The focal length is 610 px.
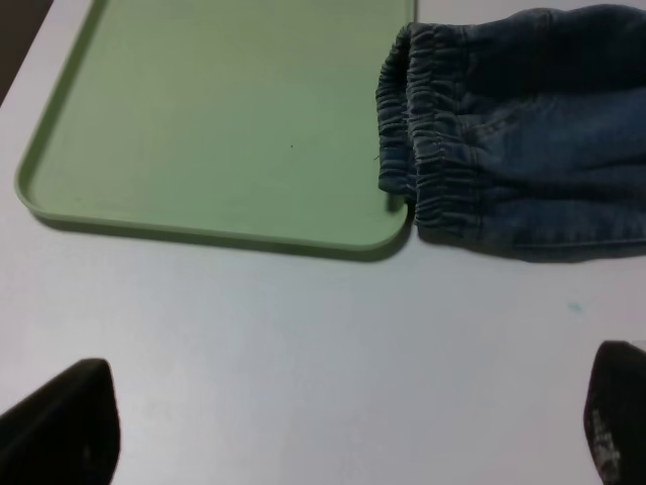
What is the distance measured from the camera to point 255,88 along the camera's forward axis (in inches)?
18.53

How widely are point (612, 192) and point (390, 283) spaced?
0.163m

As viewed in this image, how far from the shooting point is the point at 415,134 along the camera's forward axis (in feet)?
1.323

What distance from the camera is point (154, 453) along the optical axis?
332 millimetres

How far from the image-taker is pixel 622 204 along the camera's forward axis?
1.360 feet

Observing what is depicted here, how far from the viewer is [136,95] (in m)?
0.461

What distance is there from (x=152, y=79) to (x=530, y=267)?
307 millimetres

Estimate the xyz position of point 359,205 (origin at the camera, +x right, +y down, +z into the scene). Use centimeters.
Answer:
(2.4, -2.5, 41.9)

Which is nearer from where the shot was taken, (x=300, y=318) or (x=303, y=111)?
(x=300, y=318)

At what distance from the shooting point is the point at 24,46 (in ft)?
1.663

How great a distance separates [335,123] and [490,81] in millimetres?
113

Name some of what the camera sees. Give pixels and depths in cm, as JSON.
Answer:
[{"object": "gathered waistband", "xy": [419, 152], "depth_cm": 39.4}]

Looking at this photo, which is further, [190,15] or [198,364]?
[190,15]

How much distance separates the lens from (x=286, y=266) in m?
0.396

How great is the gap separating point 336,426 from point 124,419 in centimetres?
11.7

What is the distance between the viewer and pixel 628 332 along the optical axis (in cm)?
38.5

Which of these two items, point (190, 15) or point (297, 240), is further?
point (190, 15)

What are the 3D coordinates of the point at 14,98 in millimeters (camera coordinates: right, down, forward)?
(-227, -105, 456)
